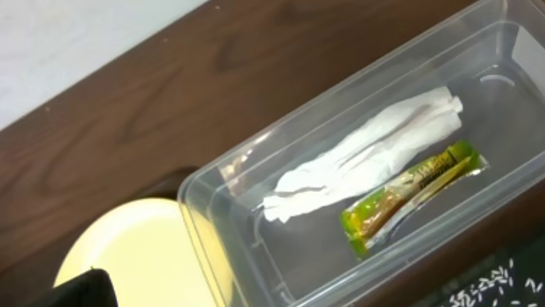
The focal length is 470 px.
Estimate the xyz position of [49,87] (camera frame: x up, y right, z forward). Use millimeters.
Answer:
(79, -259, 591)

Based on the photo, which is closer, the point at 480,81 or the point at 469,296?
the point at 469,296

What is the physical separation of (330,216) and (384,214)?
53mm

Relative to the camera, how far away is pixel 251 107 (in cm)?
50.4

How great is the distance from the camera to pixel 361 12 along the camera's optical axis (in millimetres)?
497

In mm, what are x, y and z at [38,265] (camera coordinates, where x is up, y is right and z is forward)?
(-117, -241, 528)

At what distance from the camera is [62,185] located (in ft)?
1.823

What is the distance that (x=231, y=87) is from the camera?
522 millimetres

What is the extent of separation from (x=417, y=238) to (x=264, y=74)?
0.253m

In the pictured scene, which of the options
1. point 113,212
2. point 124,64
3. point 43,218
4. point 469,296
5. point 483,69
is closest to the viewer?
point 469,296

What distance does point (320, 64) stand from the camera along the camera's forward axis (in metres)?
0.493

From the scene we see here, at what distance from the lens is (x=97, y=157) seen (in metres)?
0.552

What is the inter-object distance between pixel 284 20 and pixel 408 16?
139 millimetres

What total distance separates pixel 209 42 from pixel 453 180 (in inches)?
12.62

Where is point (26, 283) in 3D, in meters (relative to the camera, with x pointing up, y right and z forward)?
(-0.134, -0.250, 0.525)

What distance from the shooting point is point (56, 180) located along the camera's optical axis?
0.560 meters

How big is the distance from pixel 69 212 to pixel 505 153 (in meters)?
0.450

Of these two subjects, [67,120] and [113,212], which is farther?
[67,120]

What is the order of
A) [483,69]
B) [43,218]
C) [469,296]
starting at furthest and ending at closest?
1. [43,218]
2. [483,69]
3. [469,296]

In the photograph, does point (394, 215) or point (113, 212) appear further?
point (113, 212)

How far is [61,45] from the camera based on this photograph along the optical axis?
21.62 inches

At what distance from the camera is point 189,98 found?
53.6cm

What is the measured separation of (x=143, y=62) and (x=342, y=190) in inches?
11.89
